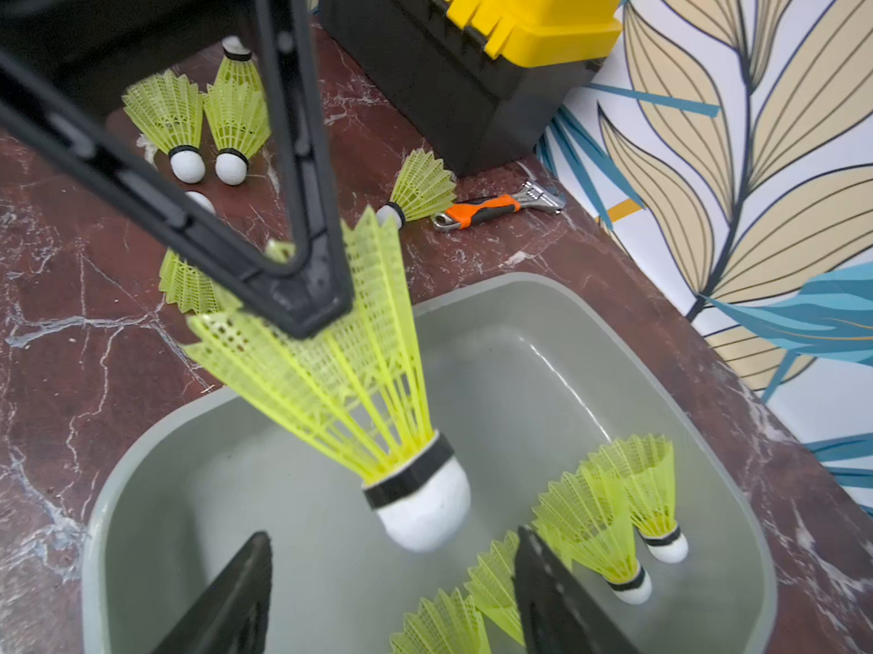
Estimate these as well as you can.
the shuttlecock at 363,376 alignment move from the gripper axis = left: 1 cm, up: 4 cm
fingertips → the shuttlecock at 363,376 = 4 cm
